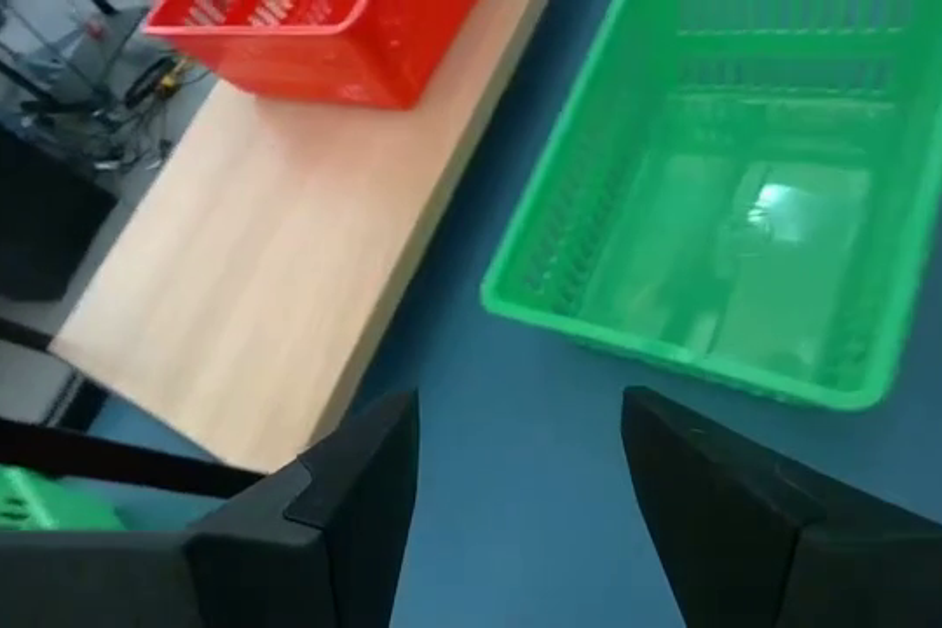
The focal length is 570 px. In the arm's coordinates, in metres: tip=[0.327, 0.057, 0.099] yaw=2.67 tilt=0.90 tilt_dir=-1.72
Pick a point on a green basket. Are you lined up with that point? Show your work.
Green basket: pixel (717, 243)
Going straight down, the gripper lands at: (614, 511)
Gap right in the image: about 0.054 m
Gap up in the image: about 0.097 m
Image right, in the arm's axes = (cos(yaw), sin(yaw)) = (cos(2.67), sin(2.67)) = (-0.891, 0.454)
Image up, in the arm's axes = (-sin(yaw), cos(yaw)) = (-0.454, -0.891)
Move = gap right * image right + gap up * image up = 0.054 * (-0.891, 0.454) + 0.097 * (-0.454, -0.891) = (-0.092, -0.062) m
Goal = tip + move = (0.327, 0.057) + (-0.092, -0.062) = (0.235, -0.005) m
Distance to move = sqrt((-0.092)^2 + (-0.062)^2) = 0.111 m
Lined up (within 0.02 m)? 0.111 >= 0.02, so no
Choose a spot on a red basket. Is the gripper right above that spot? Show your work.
Red basket: pixel (342, 51)
Going straight down, the gripper lands at: (614, 511)
Gap right in the image: about -0.071 m
Gap up in the image: about 0.165 m
Image right, in the arm's axes = (cos(yaw), sin(yaw)) = (cos(2.67), sin(2.67)) = (-0.891, 0.454)
Image up, in the arm's axes = (-sin(yaw), cos(yaw)) = (-0.454, -0.891)
Move = gap right * image right + gap up * image up = -0.071 * (-0.891, 0.454) + 0.165 * (-0.454, -0.891) = (-0.012, -0.179) m
Goal = tip + move = (0.327, 0.057) + (-0.012, -0.179) = (0.315, -0.122) m
Distance to move = sqrt((-0.012)^2 + (-0.179)^2) = 0.179 m
Lined up (within 0.02 m)? 0.179 >= 0.02, so no
